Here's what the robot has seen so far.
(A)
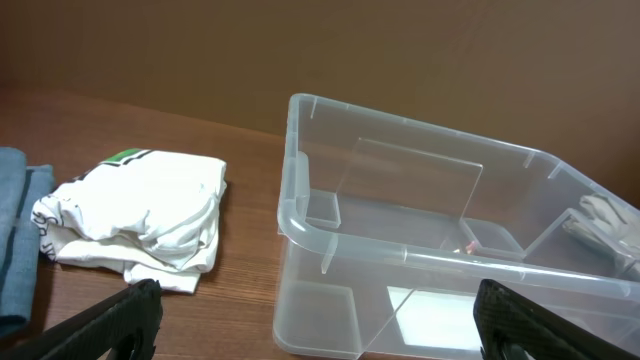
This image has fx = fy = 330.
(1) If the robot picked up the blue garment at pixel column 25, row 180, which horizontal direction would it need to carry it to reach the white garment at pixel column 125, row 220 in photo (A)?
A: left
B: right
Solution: B: right
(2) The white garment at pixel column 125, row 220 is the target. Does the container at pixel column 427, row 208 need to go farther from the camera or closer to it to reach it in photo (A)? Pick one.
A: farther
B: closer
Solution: B: closer
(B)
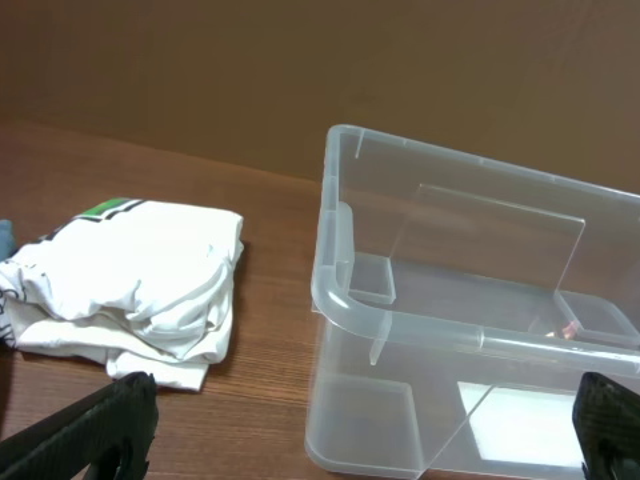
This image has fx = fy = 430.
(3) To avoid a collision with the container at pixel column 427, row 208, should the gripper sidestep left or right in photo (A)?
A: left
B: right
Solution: A: left
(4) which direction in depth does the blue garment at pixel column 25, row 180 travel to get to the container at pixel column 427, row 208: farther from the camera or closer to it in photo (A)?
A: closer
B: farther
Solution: B: farther
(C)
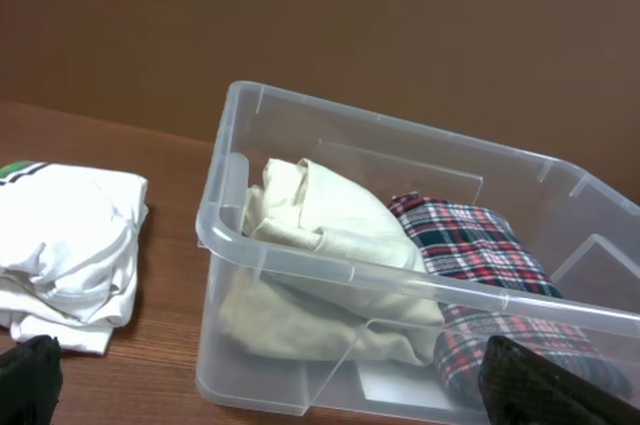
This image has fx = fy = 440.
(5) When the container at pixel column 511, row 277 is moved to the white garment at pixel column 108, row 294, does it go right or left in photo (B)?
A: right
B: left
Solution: B: left
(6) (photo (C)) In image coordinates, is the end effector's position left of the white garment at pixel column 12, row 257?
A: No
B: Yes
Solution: A: No
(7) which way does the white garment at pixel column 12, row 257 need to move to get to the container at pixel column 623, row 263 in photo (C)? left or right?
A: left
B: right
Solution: B: right
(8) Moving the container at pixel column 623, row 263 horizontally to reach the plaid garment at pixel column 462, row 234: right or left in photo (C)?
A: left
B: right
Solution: A: left
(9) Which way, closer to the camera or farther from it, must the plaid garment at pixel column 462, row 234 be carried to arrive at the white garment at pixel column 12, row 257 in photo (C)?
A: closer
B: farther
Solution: A: closer
